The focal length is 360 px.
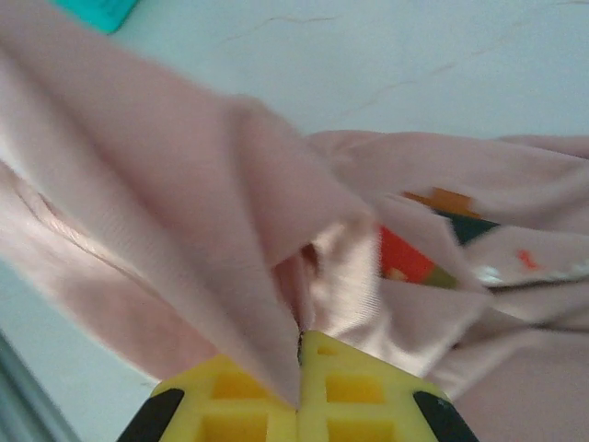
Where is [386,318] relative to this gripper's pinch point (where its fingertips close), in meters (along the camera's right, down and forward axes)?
(0.038, 0.007, 0.057)

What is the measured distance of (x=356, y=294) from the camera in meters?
0.118

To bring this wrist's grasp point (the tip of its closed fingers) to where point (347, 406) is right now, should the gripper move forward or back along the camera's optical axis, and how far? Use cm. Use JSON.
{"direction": "back", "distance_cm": 3.4}

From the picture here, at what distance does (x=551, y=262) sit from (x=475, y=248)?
36 millimetres

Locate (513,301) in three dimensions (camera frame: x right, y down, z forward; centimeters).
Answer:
(11.3, 4.1, 18.4)

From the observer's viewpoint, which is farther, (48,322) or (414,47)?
(48,322)

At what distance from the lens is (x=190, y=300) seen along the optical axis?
0.205ft

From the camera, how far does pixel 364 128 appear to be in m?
0.285

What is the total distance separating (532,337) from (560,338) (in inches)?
0.50

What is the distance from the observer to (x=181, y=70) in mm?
389

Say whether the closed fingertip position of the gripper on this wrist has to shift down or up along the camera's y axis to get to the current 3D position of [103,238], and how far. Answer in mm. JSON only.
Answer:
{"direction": "up", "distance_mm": 31}

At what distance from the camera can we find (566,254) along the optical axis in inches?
6.53

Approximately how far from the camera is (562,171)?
0.638ft

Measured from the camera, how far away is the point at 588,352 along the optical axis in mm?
185

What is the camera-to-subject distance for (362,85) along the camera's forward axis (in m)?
0.300

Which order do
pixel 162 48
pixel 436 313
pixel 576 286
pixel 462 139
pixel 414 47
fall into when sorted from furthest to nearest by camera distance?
1. pixel 162 48
2. pixel 414 47
3. pixel 462 139
4. pixel 576 286
5. pixel 436 313

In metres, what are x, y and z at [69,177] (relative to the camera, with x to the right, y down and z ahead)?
(-0.039, -0.008, 0.062)

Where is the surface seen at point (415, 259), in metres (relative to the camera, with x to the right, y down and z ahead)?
(0.059, 0.018, 0.172)

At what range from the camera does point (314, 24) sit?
34.3cm

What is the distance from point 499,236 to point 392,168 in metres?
0.072

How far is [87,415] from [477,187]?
0.327 meters

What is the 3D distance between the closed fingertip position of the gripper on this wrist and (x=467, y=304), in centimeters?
9.2

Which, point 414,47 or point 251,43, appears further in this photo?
point 251,43

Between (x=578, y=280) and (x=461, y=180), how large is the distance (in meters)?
0.074

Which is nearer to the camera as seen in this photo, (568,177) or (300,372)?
(300,372)

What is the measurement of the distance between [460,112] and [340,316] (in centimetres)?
20.7

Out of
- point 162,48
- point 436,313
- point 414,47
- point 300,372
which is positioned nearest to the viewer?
point 300,372
